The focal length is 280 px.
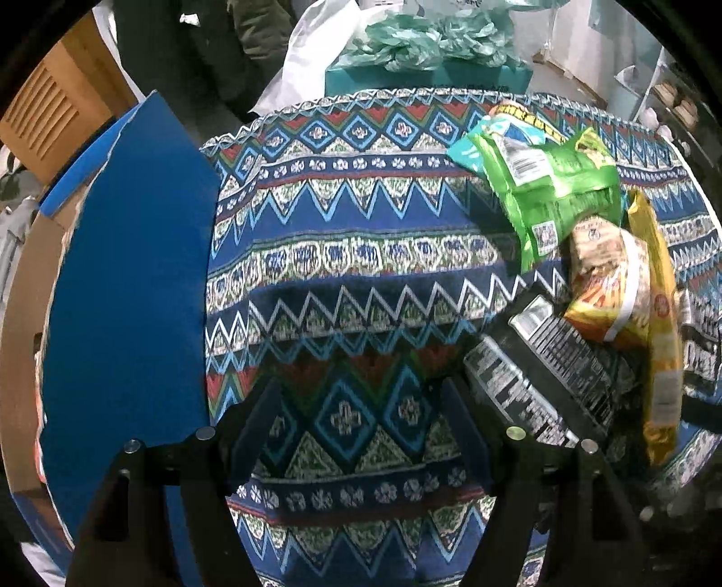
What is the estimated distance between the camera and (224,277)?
0.174 meters

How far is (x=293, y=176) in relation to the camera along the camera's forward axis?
0.178 meters

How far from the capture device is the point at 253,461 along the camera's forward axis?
76 millimetres

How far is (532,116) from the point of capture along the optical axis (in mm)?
161

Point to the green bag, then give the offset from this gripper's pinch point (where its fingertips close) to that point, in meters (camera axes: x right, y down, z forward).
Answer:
(546, 185), offset (0.100, -0.098, -0.018)

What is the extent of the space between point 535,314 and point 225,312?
0.604 ft

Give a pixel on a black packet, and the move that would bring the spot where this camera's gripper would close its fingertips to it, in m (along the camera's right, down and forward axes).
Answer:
(541, 375), offset (0.090, 0.000, -0.019)

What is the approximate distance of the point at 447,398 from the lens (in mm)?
103

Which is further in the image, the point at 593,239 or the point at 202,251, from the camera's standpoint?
the point at 202,251

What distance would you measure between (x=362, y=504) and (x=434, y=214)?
177 millimetres

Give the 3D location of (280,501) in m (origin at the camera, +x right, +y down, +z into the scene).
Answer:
(-0.041, 0.100, 0.111)

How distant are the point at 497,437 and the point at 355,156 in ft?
0.653

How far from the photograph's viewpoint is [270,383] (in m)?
0.103

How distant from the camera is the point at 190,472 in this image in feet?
0.171

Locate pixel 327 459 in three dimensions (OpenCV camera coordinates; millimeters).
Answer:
(-15, 75, 118)

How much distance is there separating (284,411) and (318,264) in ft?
0.267

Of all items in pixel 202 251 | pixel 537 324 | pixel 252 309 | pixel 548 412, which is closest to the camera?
pixel 548 412

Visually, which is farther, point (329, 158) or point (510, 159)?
point (329, 158)

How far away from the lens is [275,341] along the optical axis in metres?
0.139
